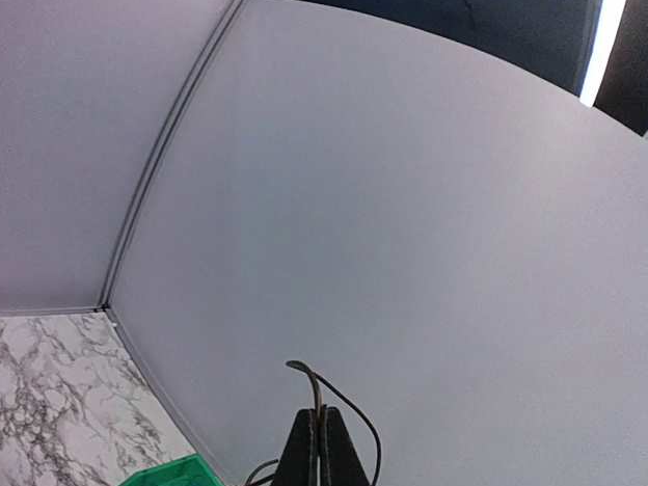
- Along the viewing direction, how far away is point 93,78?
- 605 mm.
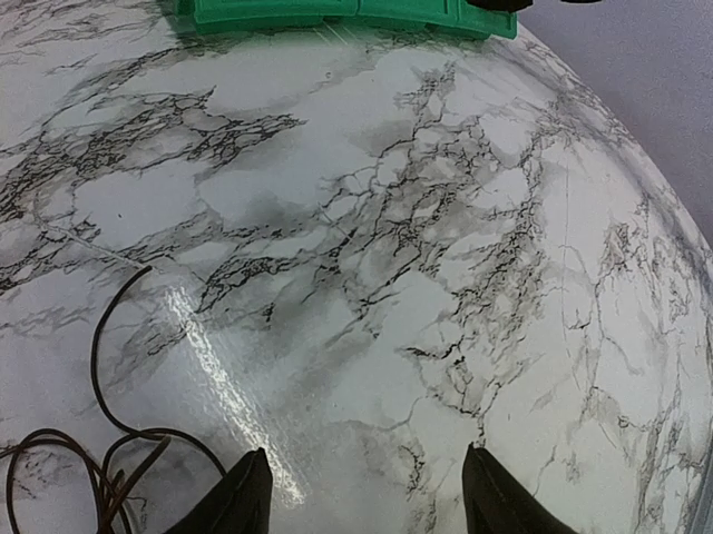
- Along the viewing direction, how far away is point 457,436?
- 144 mm.
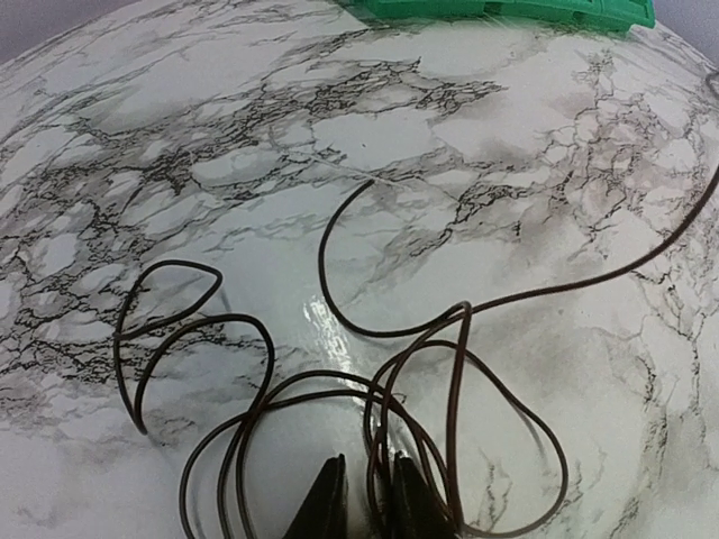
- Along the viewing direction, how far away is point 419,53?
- 215 mm.
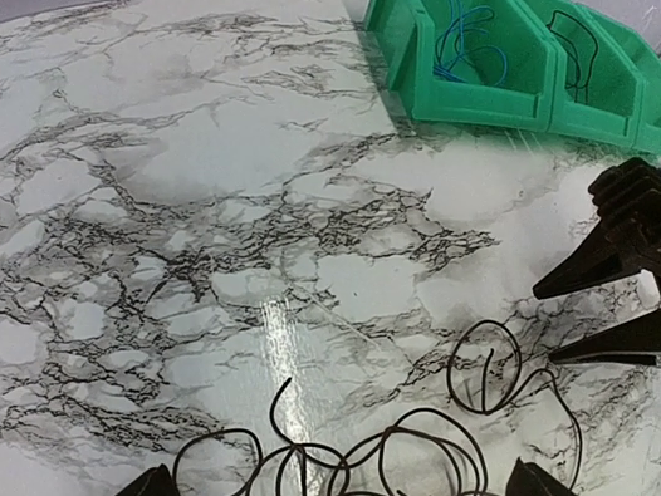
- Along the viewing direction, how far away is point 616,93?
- 333 mm.
